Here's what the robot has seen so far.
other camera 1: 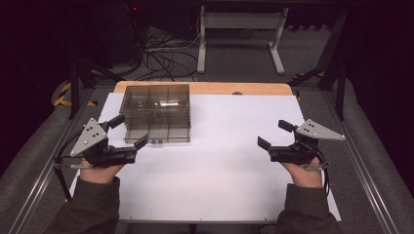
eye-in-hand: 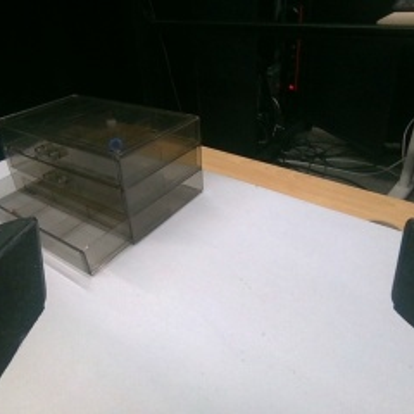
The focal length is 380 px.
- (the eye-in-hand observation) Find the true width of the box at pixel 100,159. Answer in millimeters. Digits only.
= 243
